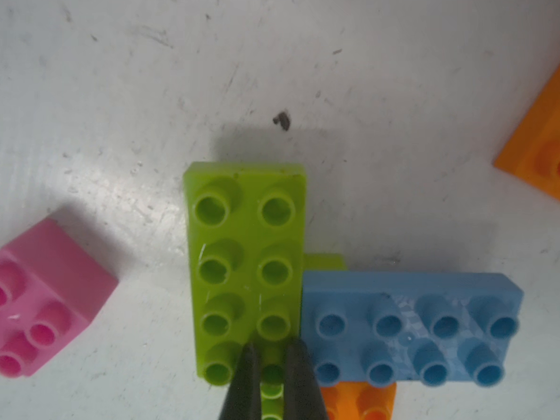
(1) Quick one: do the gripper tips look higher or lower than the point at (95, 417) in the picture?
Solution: Higher
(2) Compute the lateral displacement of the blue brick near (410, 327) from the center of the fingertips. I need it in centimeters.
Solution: Right 4.3 centimeters
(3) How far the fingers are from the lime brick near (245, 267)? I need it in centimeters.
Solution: 3.0 centimeters
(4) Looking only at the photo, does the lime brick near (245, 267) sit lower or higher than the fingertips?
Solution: Higher
